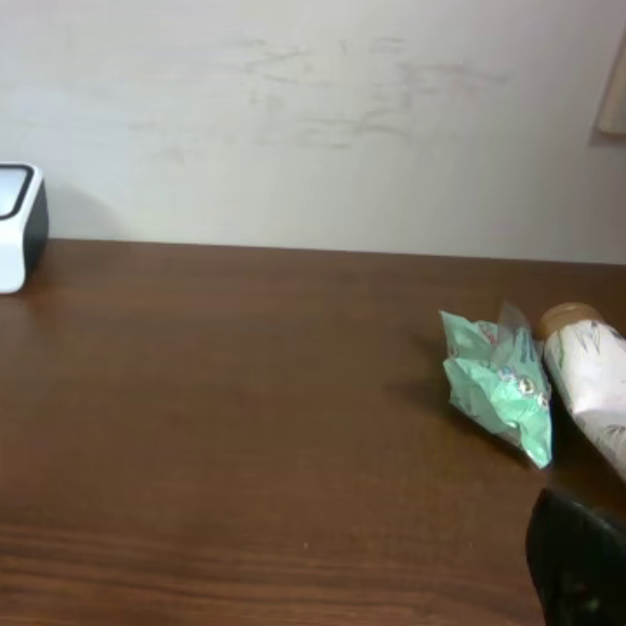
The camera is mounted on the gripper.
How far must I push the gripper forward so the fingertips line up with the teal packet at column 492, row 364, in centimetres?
24 cm.

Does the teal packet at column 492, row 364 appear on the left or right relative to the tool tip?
Right.

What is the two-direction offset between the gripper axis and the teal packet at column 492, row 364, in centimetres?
Right: 16 cm and down: 11 cm.

